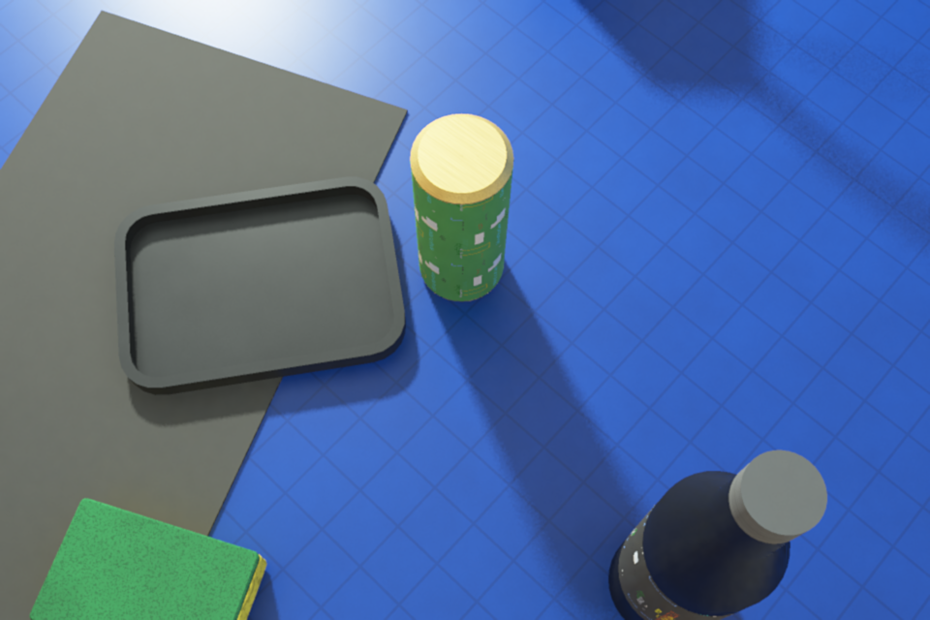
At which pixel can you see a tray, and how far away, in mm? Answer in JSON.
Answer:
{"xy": [257, 286], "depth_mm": 631}

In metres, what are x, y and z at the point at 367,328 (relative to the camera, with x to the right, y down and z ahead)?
(-0.059, 0.011, 0.621)

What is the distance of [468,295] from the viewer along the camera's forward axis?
622 millimetres

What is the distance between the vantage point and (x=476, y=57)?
27.70 inches

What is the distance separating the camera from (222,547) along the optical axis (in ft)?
1.790

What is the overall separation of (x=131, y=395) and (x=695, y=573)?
0.352m

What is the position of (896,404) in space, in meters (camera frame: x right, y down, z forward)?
(0.258, 0.056, 0.610)

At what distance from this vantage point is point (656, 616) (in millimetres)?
500

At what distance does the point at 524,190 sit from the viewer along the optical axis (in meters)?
0.664

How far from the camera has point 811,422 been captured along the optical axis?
605 millimetres

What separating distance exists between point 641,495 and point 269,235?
278 mm

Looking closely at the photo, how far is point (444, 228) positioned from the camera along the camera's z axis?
541mm

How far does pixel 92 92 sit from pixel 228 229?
0.145 meters

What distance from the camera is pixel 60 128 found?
677mm

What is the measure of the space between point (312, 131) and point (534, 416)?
241 millimetres

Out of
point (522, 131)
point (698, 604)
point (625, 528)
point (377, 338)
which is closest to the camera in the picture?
point (698, 604)

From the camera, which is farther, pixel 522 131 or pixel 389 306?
pixel 522 131

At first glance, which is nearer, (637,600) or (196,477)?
(637,600)
